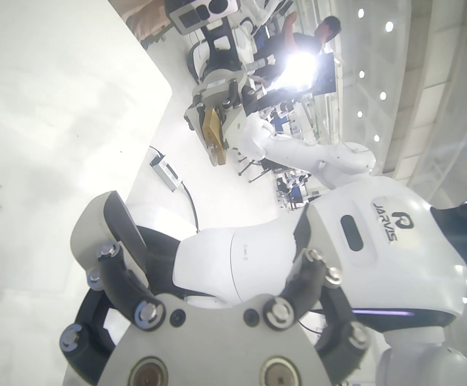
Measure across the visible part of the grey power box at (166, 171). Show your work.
Actual span: about 27.5 cm
Edge pixels: (155, 157), (178, 186)
Apparent span = sqrt((178 - 155)^2 + (186 - 157)^2) = 37 px
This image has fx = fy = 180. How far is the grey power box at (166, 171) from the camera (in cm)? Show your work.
Distance = focal length * actual span / apparent span = 180 * 27.5 / 37 = 133.8 cm
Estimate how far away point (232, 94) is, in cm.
18.3
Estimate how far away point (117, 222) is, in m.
0.090
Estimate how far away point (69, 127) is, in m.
0.299
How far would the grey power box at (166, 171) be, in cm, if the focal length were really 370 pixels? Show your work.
Distance = focal length * actual span / apparent span = 370 * 27.5 / 37 = 275.0 cm
